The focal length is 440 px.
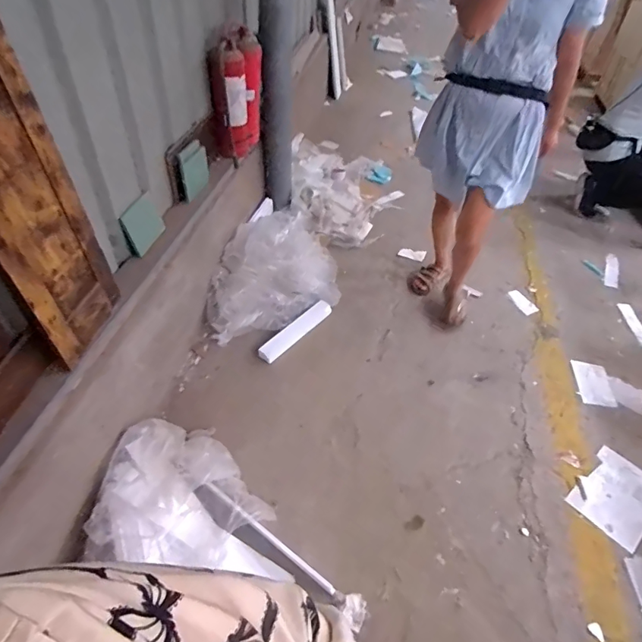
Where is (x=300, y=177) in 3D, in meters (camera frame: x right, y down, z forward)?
(-0.117, -0.802, 2.454)

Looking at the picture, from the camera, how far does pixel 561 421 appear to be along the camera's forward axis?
1571 mm

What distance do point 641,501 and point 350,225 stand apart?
1667 mm

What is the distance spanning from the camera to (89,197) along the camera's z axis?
116.6 cm

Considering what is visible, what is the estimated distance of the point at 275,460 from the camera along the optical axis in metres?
1.480

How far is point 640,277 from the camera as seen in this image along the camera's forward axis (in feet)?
7.096

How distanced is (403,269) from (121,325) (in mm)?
1372

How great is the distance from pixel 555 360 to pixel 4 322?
6.019ft

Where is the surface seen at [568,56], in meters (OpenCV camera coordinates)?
(0.751, -0.802, 1.327)

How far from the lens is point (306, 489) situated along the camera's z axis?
1.385 meters

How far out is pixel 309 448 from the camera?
1490 mm

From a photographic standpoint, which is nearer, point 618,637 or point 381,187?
point 618,637

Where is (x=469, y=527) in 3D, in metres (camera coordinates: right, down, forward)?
(0.447, 0.620, 1.317)

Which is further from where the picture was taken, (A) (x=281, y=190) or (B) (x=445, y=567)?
(A) (x=281, y=190)

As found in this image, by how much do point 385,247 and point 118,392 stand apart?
146.6 cm

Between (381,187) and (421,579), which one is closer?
(421,579)

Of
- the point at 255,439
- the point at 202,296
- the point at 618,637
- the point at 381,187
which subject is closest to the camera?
the point at 618,637

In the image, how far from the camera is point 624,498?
1378 mm

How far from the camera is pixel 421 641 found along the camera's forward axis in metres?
1.129

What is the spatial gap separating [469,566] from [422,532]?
151 mm

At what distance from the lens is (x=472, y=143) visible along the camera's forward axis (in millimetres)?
1440

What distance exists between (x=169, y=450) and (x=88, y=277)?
0.553 metres

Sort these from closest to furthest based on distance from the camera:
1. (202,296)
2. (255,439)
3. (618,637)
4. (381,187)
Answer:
(618,637) < (255,439) < (202,296) < (381,187)
